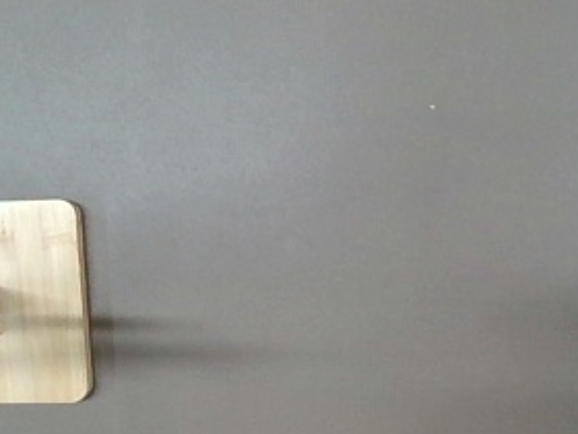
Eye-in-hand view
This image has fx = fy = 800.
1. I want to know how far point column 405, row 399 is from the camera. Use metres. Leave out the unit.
0.616
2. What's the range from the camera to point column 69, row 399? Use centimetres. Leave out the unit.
63.4
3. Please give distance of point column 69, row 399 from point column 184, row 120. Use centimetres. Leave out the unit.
23.7
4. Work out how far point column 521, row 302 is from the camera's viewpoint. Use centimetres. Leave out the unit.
60.6
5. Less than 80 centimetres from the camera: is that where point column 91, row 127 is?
Yep
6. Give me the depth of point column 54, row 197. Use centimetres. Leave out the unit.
64.4
